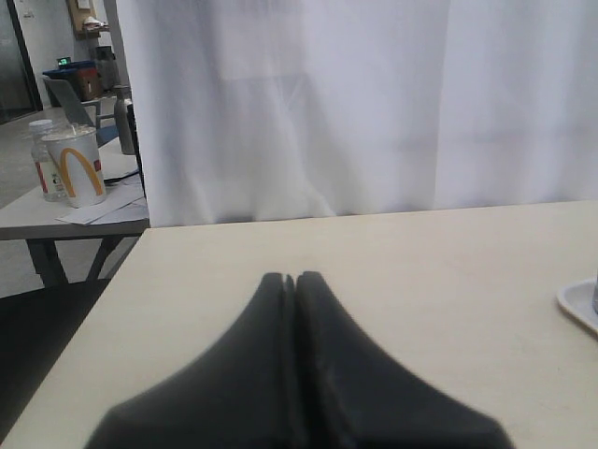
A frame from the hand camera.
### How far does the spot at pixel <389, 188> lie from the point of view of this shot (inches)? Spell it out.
Twenty-four inches.

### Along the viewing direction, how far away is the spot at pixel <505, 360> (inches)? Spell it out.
Fourteen inches.

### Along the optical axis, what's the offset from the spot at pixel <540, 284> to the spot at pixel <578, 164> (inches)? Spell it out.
Five inches.

